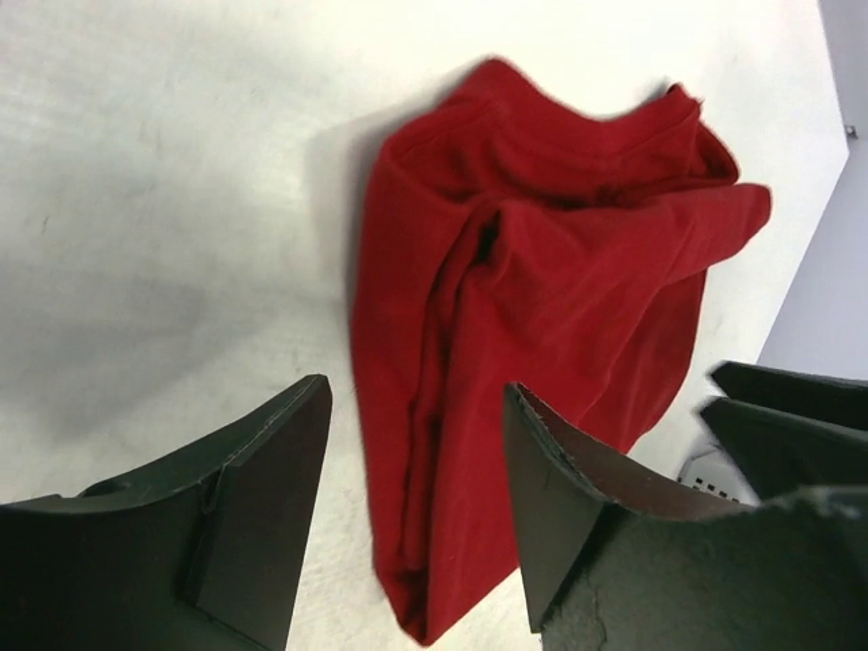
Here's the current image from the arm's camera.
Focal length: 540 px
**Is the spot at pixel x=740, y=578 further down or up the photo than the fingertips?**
Down

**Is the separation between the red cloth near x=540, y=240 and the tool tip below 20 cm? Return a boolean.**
True

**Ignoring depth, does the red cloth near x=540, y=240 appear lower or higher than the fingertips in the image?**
Higher

